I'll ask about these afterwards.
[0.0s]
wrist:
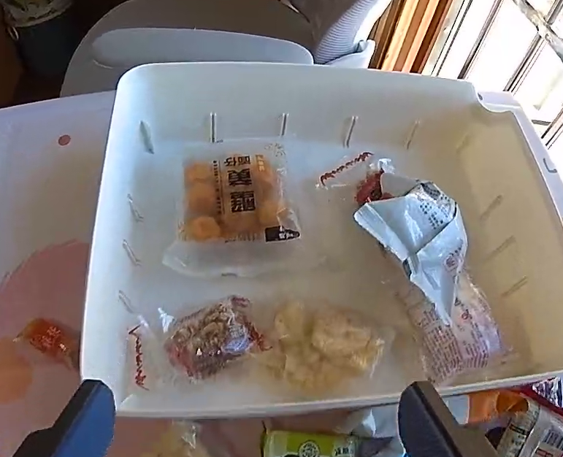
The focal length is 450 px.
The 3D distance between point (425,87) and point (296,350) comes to 23.6 centimetres.
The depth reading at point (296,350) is 27.2 centimetres.
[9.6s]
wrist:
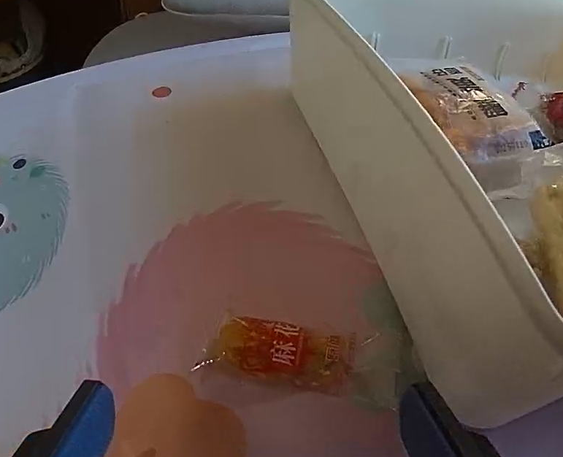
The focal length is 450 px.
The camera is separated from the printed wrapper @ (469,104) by 21.1 centimetres.
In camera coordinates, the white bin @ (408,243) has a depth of 16.0 centimetres.
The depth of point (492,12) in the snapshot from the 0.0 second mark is 63.8 centimetres.
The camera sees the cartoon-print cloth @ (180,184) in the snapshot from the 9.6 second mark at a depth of 22.6 centimetres.
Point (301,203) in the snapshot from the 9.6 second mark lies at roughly 22.2 centimetres from the camera.
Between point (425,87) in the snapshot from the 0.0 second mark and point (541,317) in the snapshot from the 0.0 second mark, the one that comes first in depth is point (541,317) in the snapshot from the 0.0 second mark.
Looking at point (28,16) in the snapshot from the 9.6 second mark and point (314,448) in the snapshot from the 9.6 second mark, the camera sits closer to point (314,448) in the snapshot from the 9.6 second mark.
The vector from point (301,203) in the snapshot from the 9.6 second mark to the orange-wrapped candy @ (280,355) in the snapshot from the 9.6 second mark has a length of 9.0 centimetres.
